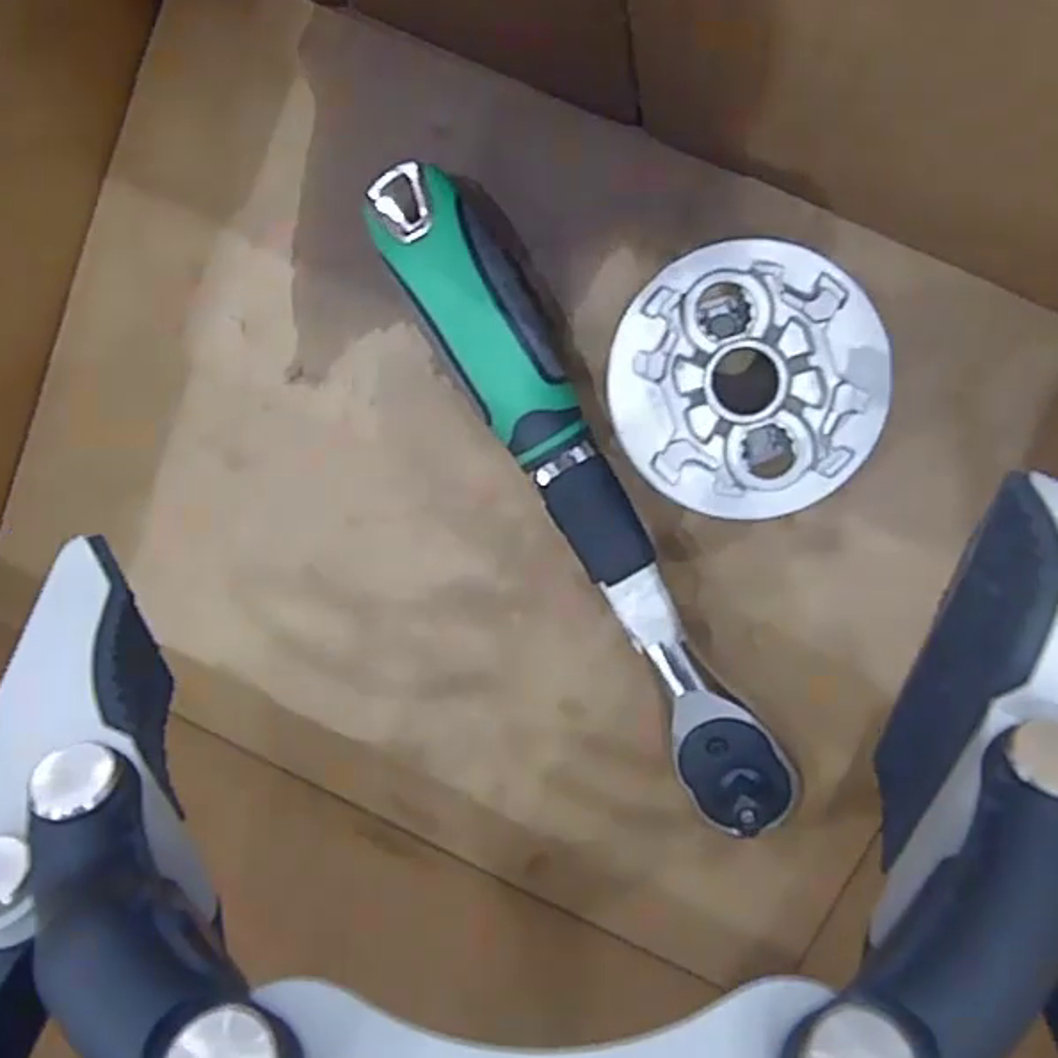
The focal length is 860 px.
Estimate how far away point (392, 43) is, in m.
0.236
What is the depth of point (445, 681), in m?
0.257
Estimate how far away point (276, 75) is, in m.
0.241
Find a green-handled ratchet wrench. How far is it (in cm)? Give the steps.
Position in the image: (432, 223)
Endpoints: (400, 165), (774, 825)
Apparent size = √((774 − 400)² + (825 − 165)²) = 759 px
Actual size ≈ 19.9 cm
Distance = focal length × actual size ÷ apparent size = 860 × 19.9 ÷ 759 = 22.5 cm
